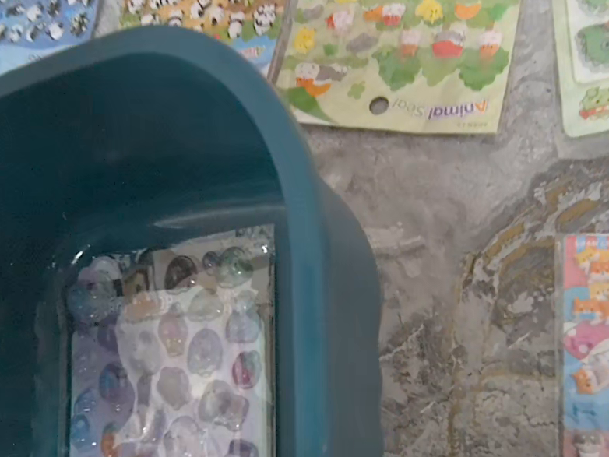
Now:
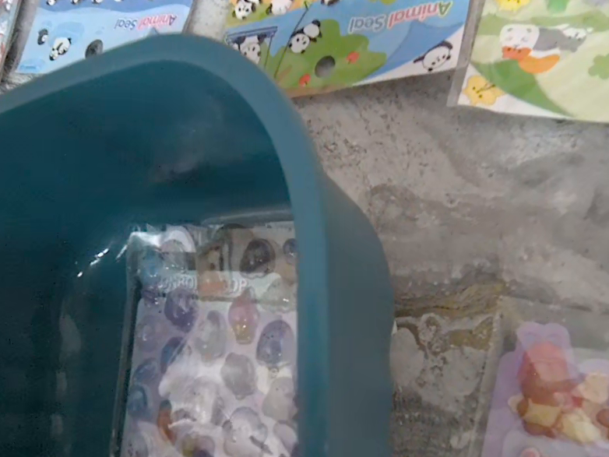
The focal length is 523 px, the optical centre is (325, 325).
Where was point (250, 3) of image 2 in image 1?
hidden
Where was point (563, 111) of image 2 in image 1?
[333, 121]
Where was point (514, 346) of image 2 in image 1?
hidden
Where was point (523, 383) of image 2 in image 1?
hidden
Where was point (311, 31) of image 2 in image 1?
hidden
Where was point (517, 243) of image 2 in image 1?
hidden
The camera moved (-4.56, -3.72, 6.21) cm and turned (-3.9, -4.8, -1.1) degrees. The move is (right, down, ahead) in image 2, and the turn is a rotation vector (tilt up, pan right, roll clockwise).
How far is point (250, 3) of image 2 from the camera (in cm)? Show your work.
Same point in image 1: hidden, so can't triangulate
Depth by eye ≈ 20.2 cm
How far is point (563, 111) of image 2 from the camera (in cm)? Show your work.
Same point in image 1: (333, 121)
Lens distortion: small, but non-square pixels can throw off triangulation
Depth by eye ≈ 15.0 cm
